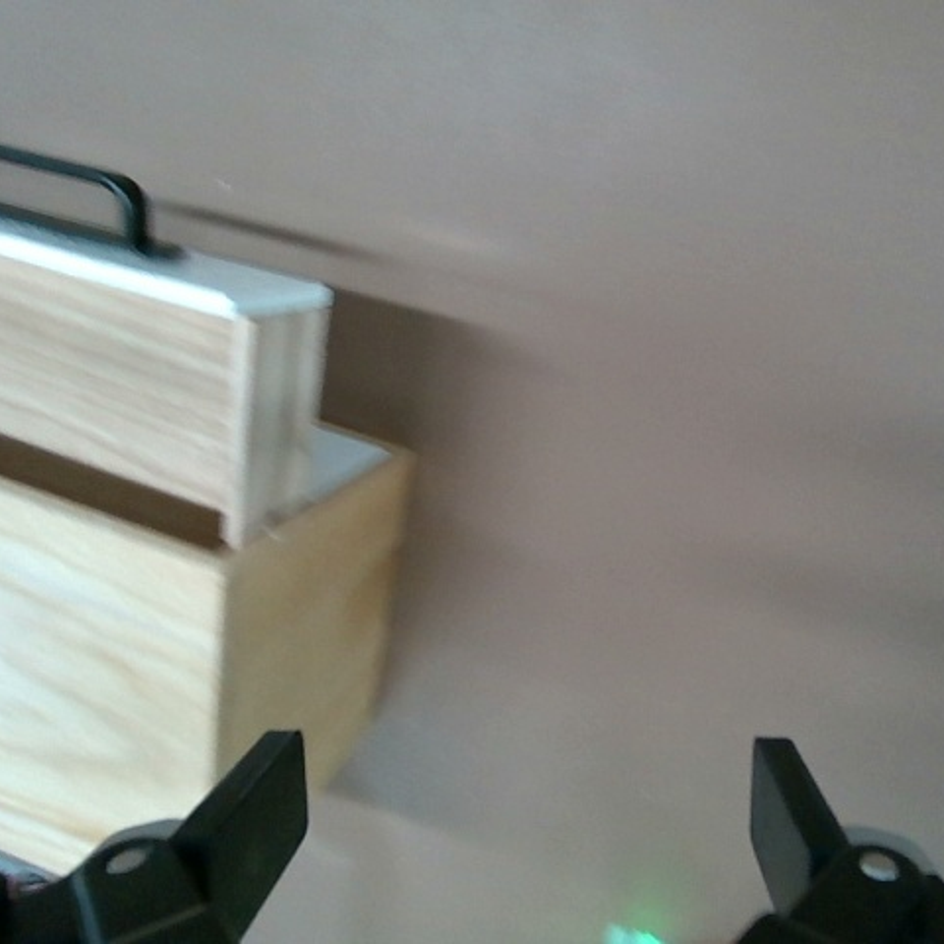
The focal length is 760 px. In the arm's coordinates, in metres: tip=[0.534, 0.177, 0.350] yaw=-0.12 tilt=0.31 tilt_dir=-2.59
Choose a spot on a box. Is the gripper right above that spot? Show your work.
Box: pixel (130, 651)
Spot straight below the gripper: (697, 405)
Gap right in the picture ≈ -0.263 m
Gap up in the picture ≈ -0.093 m
Picture right, in the arm's axes = (cos(yaw), sin(yaw)) = (cos(-0.12), sin(-0.12)) = (0.993, -0.120)
Picture up, in the arm's axes = (-sin(yaw), cos(yaw)) = (0.120, 0.993)
Move = gap right * picture right + gap up * picture up = -0.263 * (0.993, -0.120) + (-0.093) * (0.120, 0.993) = (-0.272, -0.061) m
New position = tip + move = (0.534, 0.177) + (-0.272, -0.061) = (0.262, 0.116) m
Distance to move = sqrt((-0.272)^2 + (-0.061)^2) = 0.279 m
Lined up (within 0.02 m)? 0.279 >= 0.02, so no
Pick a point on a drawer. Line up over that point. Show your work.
Drawer: pixel (89, 384)
Spot straight below the gripper: (697, 405)
Gap right in the picture ≈ -0.338 m
Gap up in the picture ≈ 0.028 m
Picture right, in the arm's axes = (cos(yaw), sin(yaw)) = (cos(-0.12), sin(-0.12)) = (0.993, -0.120)
Picture up, in the arm's axes = (-sin(yaw), cos(yaw)) = (0.120, 0.993)
Move = gap right * picture right + gap up * picture up = -0.338 * (0.993, -0.120) + 0.028 * (0.120, 0.993) = (-0.332, 0.068) m
New position = tip + move = (0.534, 0.177) + (-0.332, 0.068) = (0.202, 0.245) m
Distance to move = sqrt((-0.332)^2 + 0.068^2) = 0.339 m
Lined up to begin with (within 0.02 m)? 0.339 >= 0.02, so no
